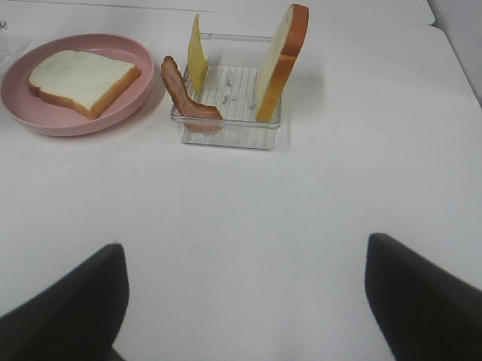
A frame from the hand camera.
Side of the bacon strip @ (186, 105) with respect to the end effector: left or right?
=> left
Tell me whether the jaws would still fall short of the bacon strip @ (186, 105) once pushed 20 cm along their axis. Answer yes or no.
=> yes
